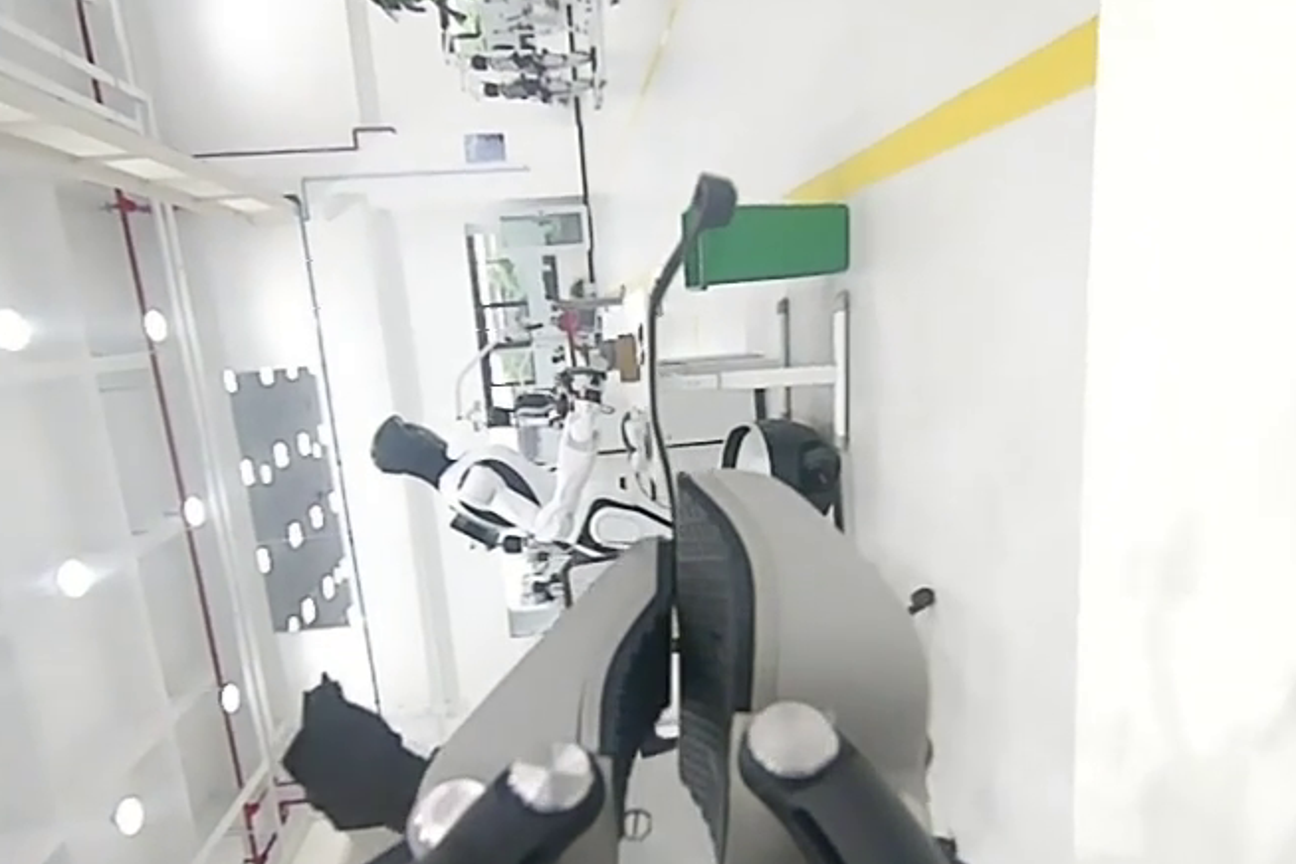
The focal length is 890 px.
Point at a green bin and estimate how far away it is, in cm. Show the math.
Pixel: (773, 244)
Opposite edges: (691, 250), (847, 234)
Span in the image = √((847 - 691)² + (250 - 234)²) = 157 px
Real span ≈ 45.2 cm
Depth = focal length · real span / span in the image = 890 · 45.2 / 157 = 256.2 cm
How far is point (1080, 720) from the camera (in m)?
0.411
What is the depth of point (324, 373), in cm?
729.6
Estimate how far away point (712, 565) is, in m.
0.109
